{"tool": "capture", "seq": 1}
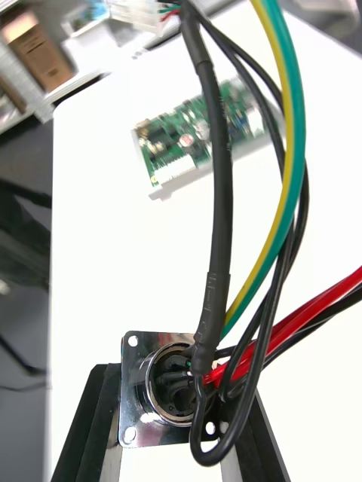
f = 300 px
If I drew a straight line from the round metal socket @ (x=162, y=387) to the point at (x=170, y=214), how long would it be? 47.9 cm
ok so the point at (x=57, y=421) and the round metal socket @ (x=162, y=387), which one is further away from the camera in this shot the point at (x=57, y=421)
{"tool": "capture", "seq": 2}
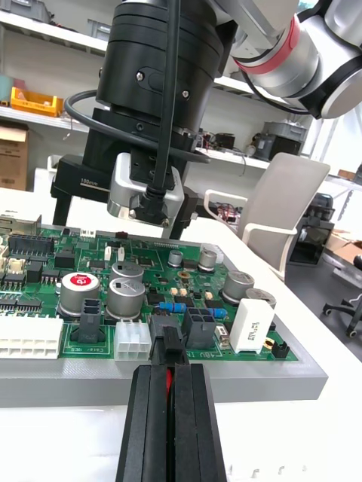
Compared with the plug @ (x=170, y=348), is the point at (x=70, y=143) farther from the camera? yes
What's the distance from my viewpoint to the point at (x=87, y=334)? 12.6 cm
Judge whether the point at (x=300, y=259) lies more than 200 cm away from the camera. yes
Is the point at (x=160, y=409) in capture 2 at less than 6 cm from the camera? no
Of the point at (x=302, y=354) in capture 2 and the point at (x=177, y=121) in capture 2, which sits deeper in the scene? the point at (x=177, y=121) in capture 2
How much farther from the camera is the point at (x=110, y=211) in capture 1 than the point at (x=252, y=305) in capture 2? 48.3 cm
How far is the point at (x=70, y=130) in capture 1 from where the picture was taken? 88.4 cm
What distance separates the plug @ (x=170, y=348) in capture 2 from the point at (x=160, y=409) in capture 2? 3.1 cm
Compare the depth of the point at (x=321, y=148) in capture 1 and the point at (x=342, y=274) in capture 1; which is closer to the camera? the point at (x=342, y=274) in capture 1
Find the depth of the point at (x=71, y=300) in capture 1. 52.8 cm
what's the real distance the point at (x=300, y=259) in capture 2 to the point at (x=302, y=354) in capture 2 299.6 cm
